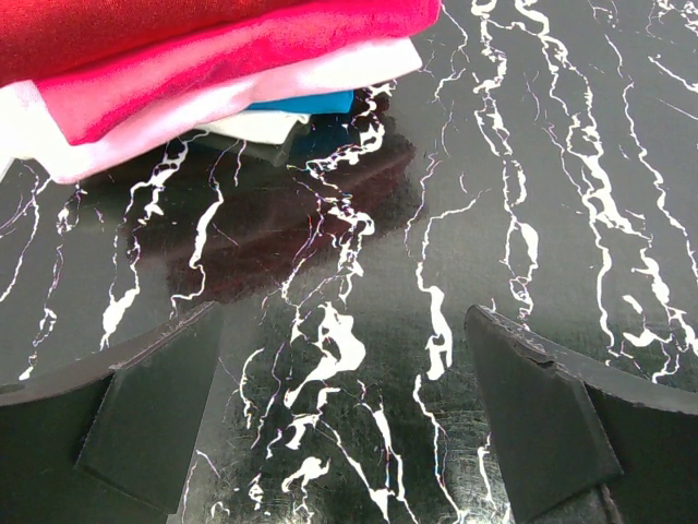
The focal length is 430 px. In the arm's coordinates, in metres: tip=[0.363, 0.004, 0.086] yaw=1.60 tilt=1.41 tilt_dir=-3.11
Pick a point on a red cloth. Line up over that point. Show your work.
Red cloth: at (115, 87)
Spot straight below the gripper: (349, 382)
Gap right in the image ≈ -0.104 m
Gap up in the image ≈ 0.103 m
Image right, in the arm's axes = (cos(yaw), sin(yaw)) = (cos(1.60), sin(1.60)) = (-0.029, 1.000)
Image up, in the arm's axes = (-sin(yaw), cos(yaw)) = (-1.000, -0.029)
Move = gap right × image right + gap up × image up = -0.104 × (-0.029, 1.000) + 0.103 × (-1.000, -0.029) = (-0.100, -0.107) m
New position = tip + move = (0.363, 0.004) + (-0.100, -0.107) = (0.263, -0.103) m
Distance to move = √((-0.100)² + (-0.107)²) = 0.146 m
Lined up to begin with (within 0.02 m)? 0.146 ≥ 0.02, so no
